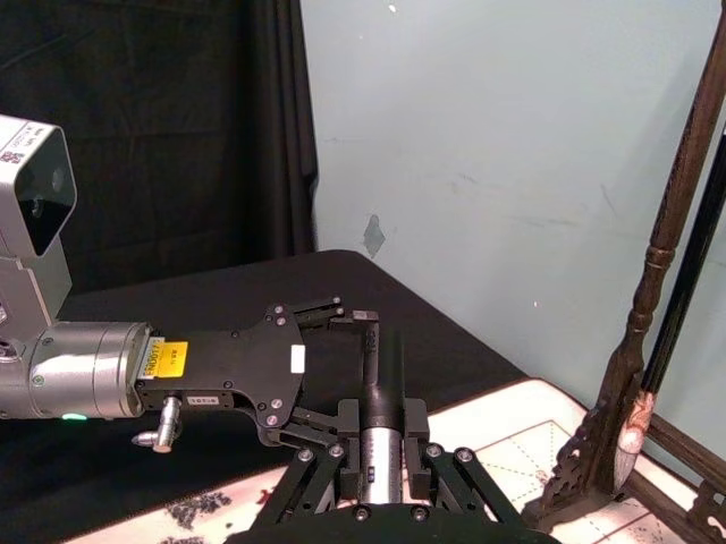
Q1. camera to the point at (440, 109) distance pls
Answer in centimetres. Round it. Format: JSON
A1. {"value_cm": 52}

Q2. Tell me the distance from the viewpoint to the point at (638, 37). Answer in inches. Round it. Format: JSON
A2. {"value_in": 13}

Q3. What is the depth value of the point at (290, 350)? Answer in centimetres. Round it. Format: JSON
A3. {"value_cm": 28}

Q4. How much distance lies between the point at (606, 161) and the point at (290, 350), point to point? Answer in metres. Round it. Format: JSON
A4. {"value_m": 0.29}

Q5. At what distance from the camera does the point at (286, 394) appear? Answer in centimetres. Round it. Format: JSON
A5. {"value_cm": 26}

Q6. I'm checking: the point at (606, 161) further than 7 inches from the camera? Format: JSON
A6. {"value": true}

